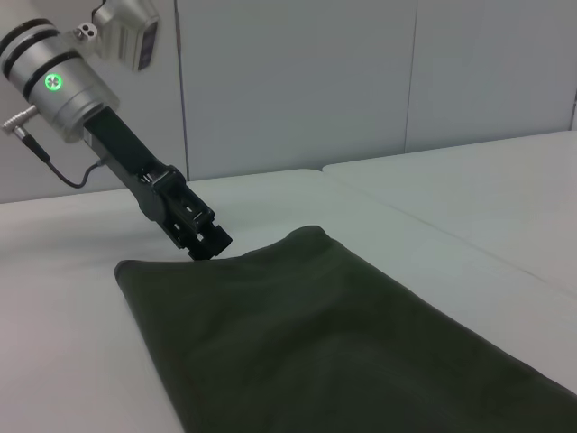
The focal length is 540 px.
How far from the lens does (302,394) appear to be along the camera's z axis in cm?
33.7

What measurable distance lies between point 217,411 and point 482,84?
847 millimetres

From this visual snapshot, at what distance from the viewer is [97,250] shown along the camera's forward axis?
56.4cm

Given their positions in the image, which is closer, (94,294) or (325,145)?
(94,294)

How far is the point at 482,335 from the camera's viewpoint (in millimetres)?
412

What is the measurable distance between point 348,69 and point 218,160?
0.250m

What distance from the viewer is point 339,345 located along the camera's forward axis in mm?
387

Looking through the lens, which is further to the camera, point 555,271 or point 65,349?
point 555,271

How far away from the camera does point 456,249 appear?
56.3cm

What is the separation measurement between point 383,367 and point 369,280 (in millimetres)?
120

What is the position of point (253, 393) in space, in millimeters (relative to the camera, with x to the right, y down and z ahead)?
(-25, 109, 339)

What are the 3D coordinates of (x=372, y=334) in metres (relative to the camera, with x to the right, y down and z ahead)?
(0.058, 0.085, 0.401)

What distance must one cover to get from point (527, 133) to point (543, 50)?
15.6 centimetres

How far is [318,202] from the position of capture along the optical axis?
2.334ft

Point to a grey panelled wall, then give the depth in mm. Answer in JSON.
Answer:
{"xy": [297, 80], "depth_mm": 830}

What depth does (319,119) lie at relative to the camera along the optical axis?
86.9cm

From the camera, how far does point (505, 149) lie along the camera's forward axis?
97.7 cm

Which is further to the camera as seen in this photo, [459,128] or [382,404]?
[459,128]
